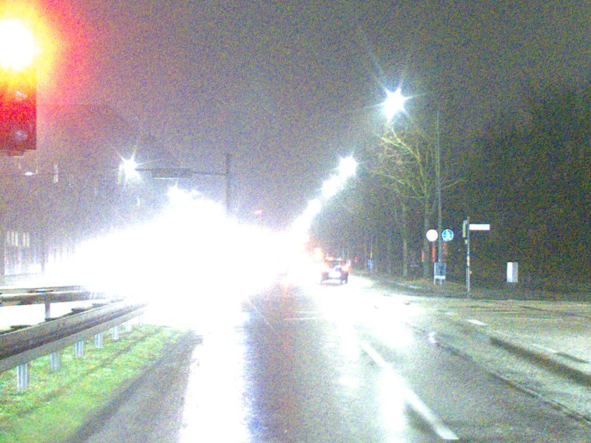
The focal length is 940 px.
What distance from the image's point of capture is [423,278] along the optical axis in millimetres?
57761

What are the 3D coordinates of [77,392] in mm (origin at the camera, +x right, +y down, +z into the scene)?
(-2197, 1647, 9403)

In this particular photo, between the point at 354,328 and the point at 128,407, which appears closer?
the point at 128,407

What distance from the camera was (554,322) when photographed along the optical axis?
2170cm

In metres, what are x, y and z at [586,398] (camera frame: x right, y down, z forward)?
(3.37, 1.95, 10.70)

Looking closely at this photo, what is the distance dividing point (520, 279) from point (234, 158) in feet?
66.2

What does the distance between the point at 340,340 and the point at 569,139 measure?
56.5 m

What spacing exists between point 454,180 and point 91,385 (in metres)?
48.7

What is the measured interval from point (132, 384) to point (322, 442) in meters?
3.37

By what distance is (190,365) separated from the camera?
1363cm

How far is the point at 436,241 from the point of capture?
52.9 meters

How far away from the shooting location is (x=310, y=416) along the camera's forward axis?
950 cm

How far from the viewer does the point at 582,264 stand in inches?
2179

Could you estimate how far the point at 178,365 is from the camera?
1375cm

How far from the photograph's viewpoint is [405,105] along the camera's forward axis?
59.3 m

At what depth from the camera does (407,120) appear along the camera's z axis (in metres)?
56.8

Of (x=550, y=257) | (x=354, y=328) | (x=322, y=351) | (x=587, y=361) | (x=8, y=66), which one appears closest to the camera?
(x=8, y=66)

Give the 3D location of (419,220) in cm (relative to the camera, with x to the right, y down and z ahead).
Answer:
(702, -5, 5307)

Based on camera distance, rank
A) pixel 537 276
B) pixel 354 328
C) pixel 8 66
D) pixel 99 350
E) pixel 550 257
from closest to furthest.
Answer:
pixel 8 66 < pixel 99 350 < pixel 354 328 < pixel 537 276 < pixel 550 257

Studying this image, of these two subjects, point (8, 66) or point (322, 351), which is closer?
point (8, 66)

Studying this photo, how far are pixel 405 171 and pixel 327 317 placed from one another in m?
33.2

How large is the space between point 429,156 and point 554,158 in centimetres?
1362
